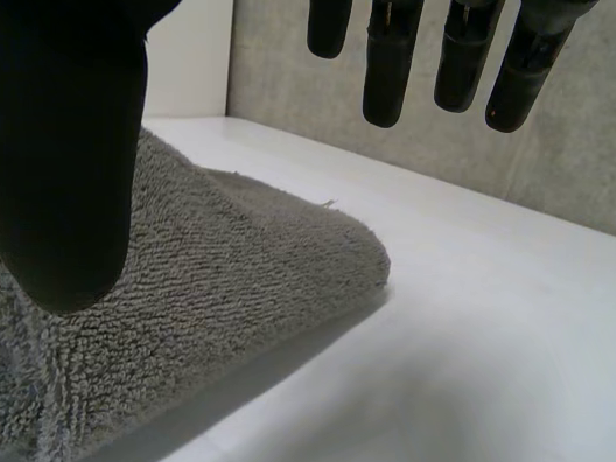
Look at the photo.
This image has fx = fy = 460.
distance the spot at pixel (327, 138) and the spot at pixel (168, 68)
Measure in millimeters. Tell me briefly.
302 mm or so.
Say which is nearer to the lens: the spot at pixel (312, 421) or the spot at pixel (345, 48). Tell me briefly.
The spot at pixel (312, 421) sits closer.
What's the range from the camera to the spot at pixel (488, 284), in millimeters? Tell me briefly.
It's 362 mm away.
